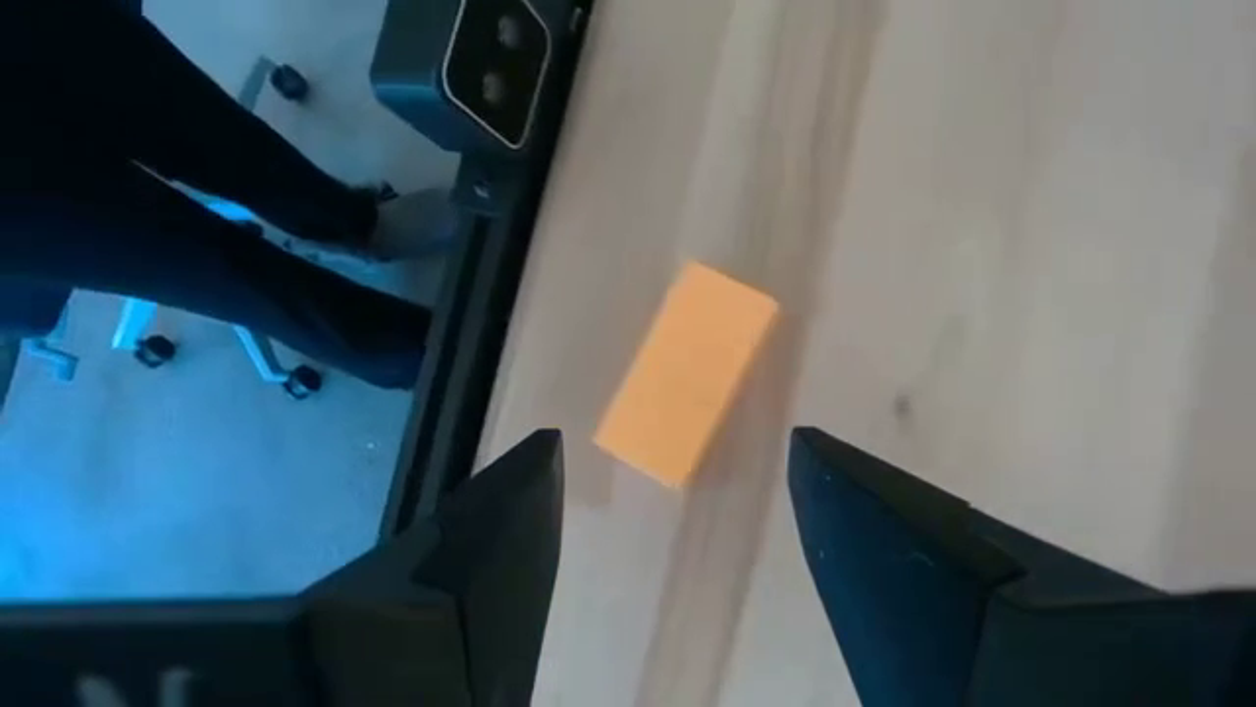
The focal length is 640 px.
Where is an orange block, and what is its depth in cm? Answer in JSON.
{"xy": [687, 374], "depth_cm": 18.9}
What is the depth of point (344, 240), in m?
1.168
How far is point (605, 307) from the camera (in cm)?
21.4
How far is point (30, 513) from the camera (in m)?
1.584
